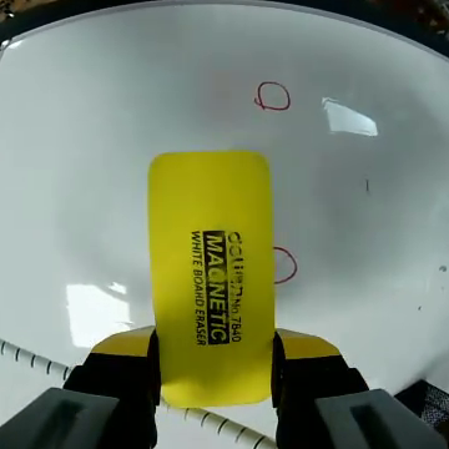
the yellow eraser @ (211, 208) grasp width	4 cm
